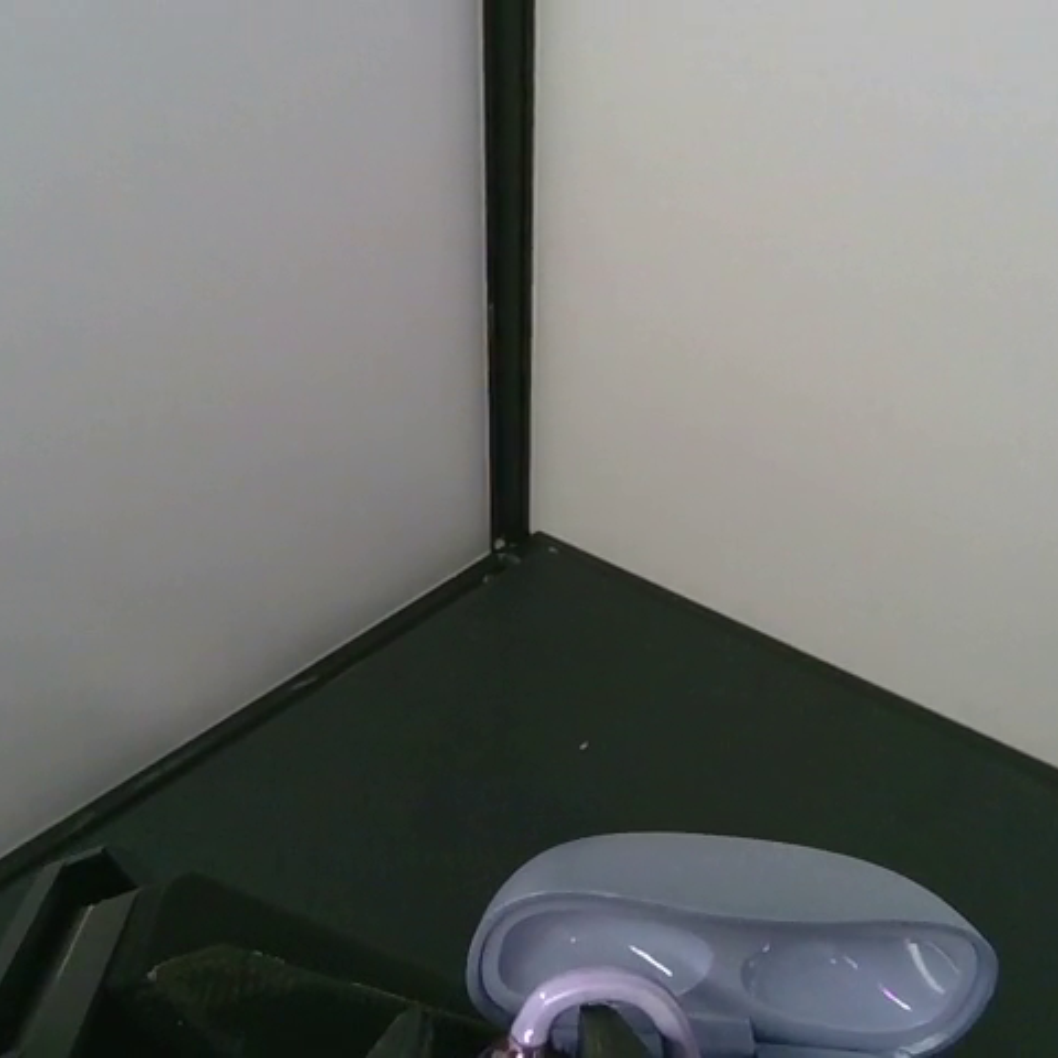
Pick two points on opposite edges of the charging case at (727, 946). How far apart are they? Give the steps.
True size ≈ 6.3 cm
Edges: (474, 934), (998, 960)
Apparent size = sqrt((998 - 474)^2 + (960 - 934)^2) = 525 px
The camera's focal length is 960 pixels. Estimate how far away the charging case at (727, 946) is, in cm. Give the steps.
Distance from the camera = focal length * true size / apparent size = 960 * 6.3 / 525 = 11.5 cm
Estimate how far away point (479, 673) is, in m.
0.750
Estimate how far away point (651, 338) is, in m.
0.757
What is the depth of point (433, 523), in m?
0.883
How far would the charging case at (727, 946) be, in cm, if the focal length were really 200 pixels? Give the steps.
Distance from the camera = focal length * true size / apparent size = 200 * 6.3 / 525 = 2.4 cm
